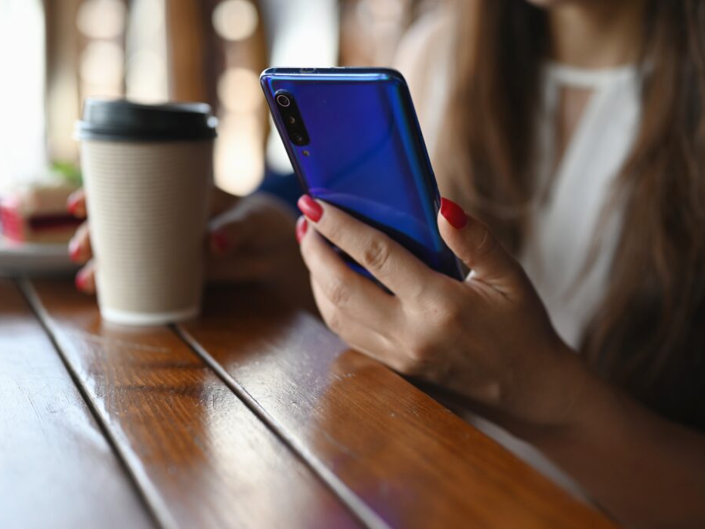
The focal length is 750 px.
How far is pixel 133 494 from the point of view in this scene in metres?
0.41

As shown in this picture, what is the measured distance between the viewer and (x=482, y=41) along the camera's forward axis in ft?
4.33

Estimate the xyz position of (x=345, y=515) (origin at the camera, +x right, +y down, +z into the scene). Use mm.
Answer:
(-4, 131, 390)

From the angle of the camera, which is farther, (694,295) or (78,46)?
(78,46)

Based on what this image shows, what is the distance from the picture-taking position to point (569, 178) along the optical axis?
4.27 feet

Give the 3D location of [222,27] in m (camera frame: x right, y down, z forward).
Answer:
(-0.79, -1.44, 4.55)

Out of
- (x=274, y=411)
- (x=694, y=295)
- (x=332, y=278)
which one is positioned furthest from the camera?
(x=694, y=295)

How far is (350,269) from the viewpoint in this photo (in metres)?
0.65

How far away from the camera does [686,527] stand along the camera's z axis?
819 mm

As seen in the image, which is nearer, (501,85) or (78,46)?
(501,85)

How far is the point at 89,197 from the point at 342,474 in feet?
1.40

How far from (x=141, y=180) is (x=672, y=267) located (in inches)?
29.0

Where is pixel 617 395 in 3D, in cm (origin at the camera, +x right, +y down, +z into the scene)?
(26, 13, 75)

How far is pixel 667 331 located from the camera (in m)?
1.06

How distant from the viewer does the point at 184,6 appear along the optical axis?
14.3 ft

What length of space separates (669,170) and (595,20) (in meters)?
0.35

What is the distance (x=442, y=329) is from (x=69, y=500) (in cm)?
31

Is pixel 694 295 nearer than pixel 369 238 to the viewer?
No

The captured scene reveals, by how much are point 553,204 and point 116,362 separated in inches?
35.7

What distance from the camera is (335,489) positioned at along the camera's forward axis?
1.36 ft

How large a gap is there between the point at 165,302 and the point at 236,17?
4167 millimetres

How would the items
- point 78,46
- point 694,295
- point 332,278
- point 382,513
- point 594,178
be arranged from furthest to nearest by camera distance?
point 78,46, point 594,178, point 694,295, point 332,278, point 382,513

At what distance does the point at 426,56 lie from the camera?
1539 millimetres
